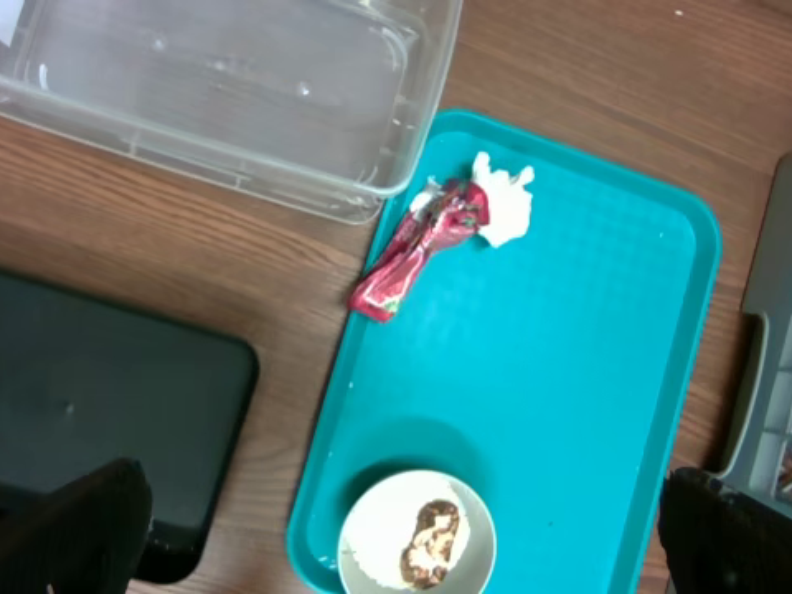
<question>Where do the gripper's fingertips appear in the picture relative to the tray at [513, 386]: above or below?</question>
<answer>below</answer>
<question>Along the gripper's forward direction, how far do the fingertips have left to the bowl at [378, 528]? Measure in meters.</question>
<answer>0.23 meters</answer>
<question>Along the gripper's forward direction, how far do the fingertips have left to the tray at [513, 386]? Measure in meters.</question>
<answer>0.31 meters</answer>
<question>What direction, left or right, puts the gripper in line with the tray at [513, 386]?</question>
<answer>right</answer>
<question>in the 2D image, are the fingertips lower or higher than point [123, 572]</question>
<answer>higher</answer>
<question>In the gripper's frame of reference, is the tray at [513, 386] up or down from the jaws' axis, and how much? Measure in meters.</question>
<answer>down by 0.20 meters</answer>
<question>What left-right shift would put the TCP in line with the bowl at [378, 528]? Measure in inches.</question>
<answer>left by 1 inch</answer>
